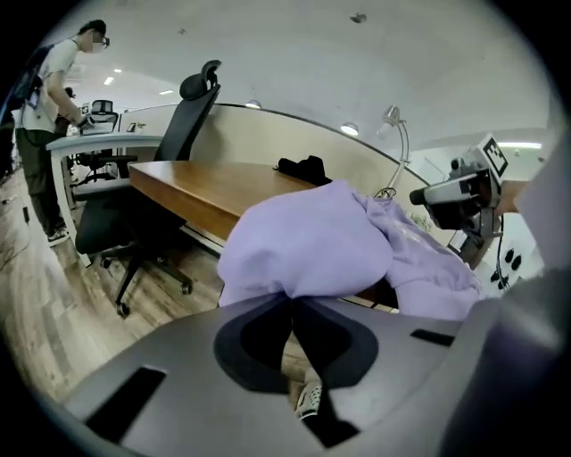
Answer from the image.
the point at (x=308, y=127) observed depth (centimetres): 54.1
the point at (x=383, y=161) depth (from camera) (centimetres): 52.1
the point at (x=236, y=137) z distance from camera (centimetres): 61.7
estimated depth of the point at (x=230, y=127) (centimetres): 60.1
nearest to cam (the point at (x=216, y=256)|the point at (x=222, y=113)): point at (x=222, y=113)
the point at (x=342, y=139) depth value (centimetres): 53.2
